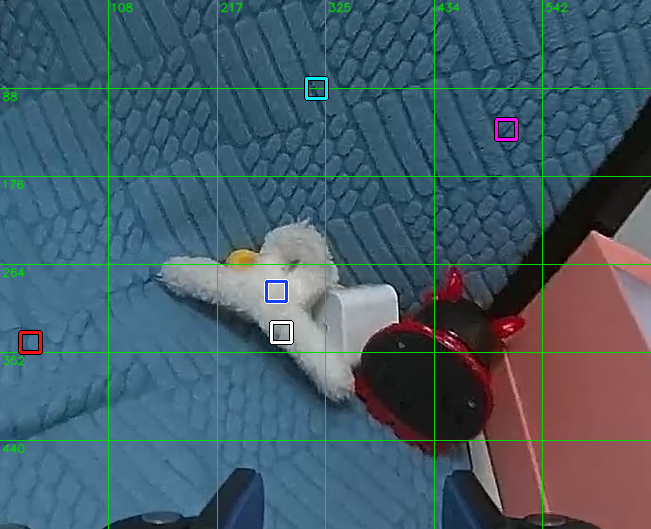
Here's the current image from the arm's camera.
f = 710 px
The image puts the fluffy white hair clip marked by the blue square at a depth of 363 mm.
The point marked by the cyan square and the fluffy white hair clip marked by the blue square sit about 110 mm from each other.
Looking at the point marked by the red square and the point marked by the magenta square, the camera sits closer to the point marked by the red square.
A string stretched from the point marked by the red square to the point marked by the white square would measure 126 mm.
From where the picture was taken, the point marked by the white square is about 359 mm away.
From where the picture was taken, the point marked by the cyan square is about 369 mm away.
